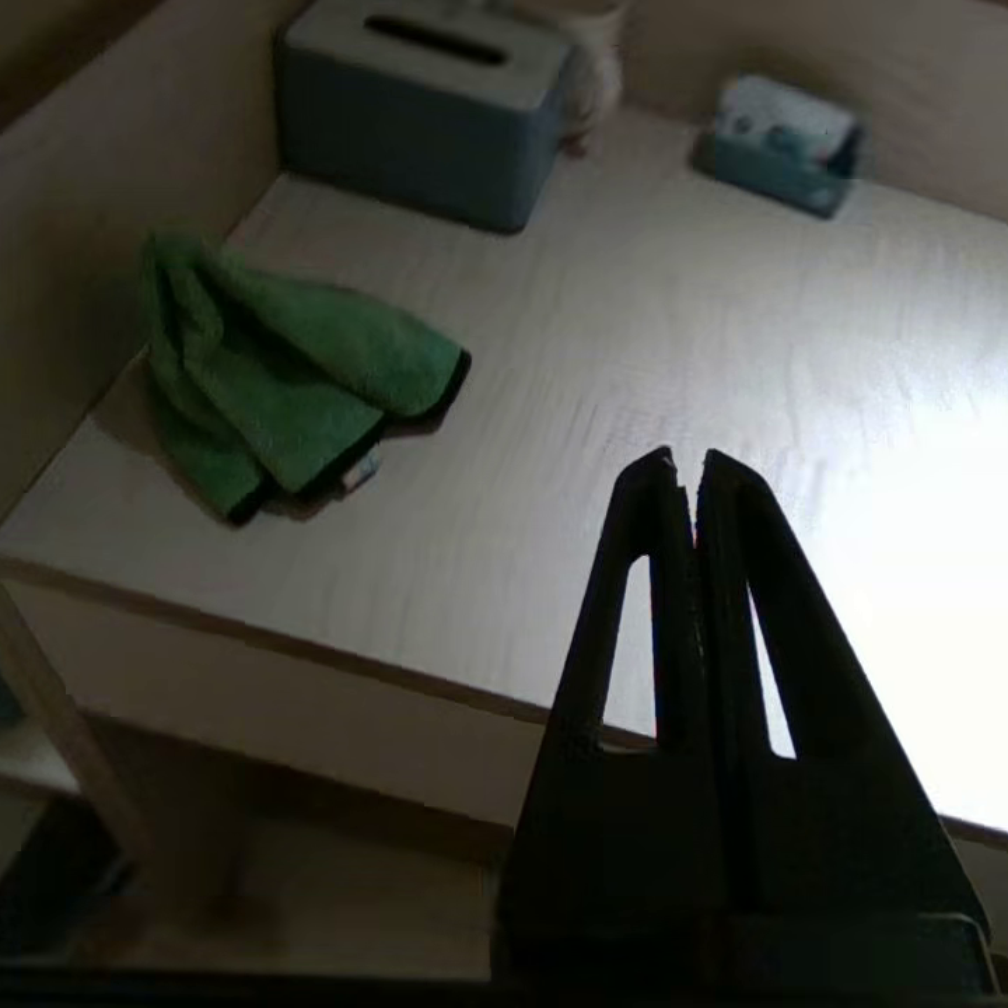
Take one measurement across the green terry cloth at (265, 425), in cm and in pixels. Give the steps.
True size: about 12.0 cm
Opposite edges: (234, 520), (314, 283)
Size in the image = sqrt((314 - 234)^2 + (520 - 283)^2) = 250 px
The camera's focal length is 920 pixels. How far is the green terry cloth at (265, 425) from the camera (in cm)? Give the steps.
Distance from the camera = focal length * true size / size in the image = 920 * 12.0 / 250 = 44.2 cm
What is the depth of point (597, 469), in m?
0.497
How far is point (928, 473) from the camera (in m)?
0.553
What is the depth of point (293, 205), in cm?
57.3
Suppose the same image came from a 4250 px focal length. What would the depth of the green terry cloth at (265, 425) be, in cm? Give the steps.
Distance from the camera = focal length * true size / size in the image = 4250 * 12.0 / 250 = 204.0 cm
